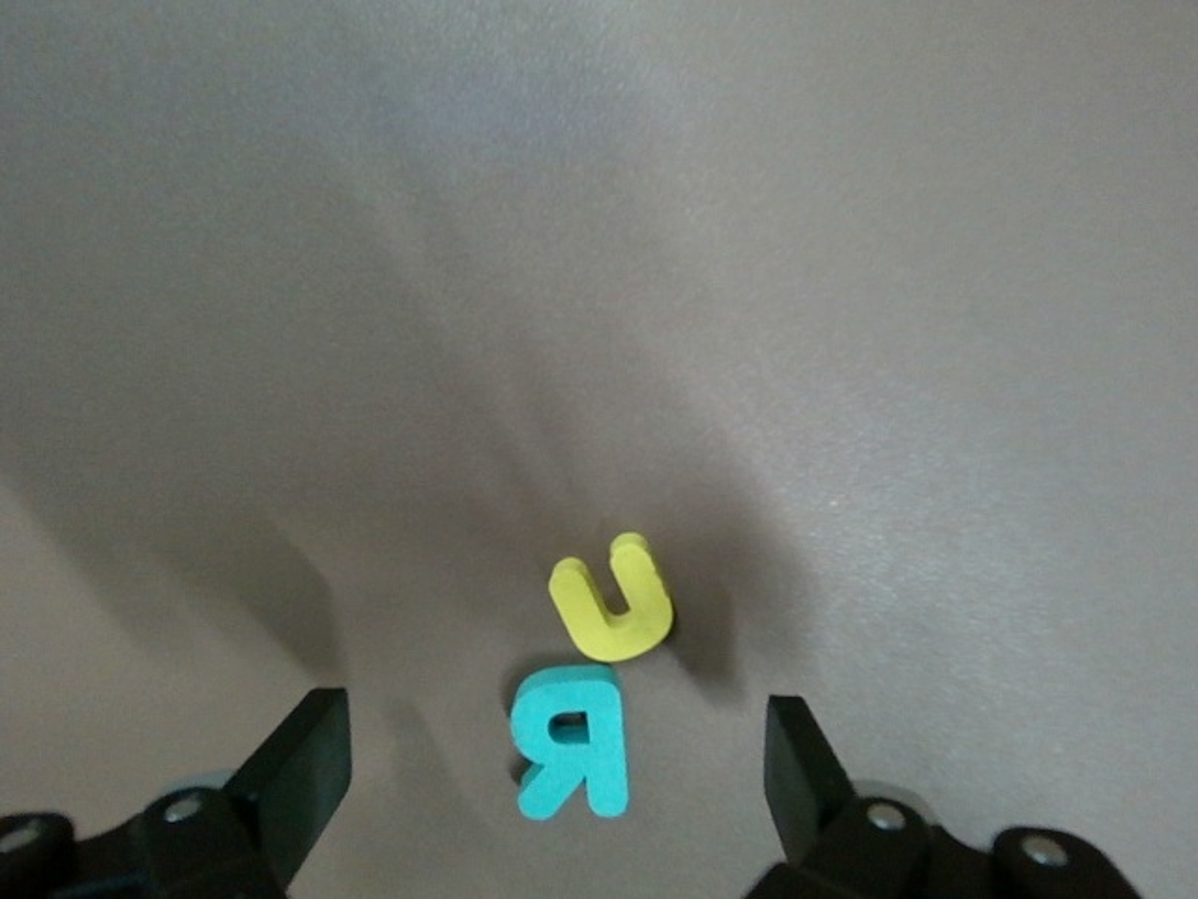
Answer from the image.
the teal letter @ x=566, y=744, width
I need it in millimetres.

24 millimetres

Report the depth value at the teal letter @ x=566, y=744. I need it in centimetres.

16.3 centimetres

